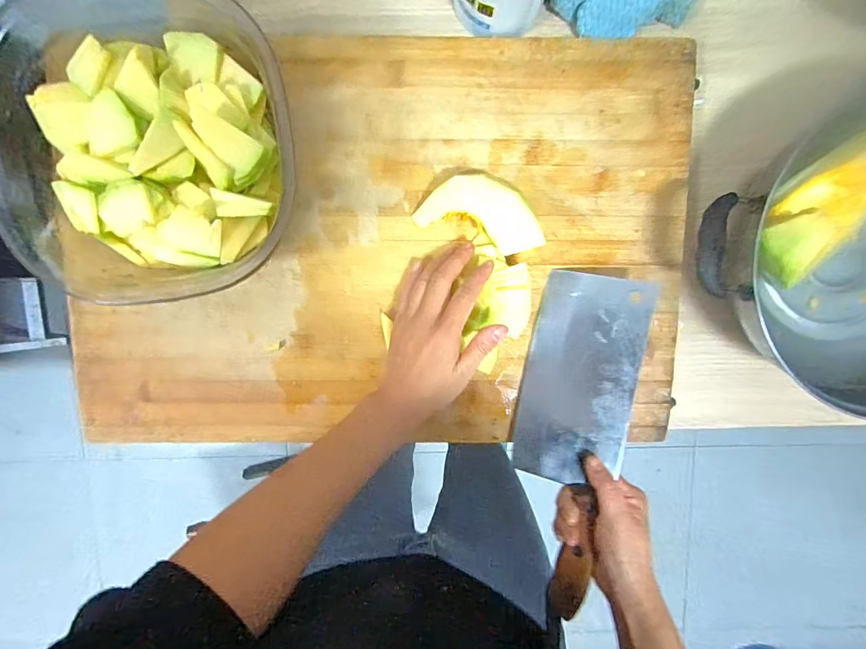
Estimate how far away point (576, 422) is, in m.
0.36
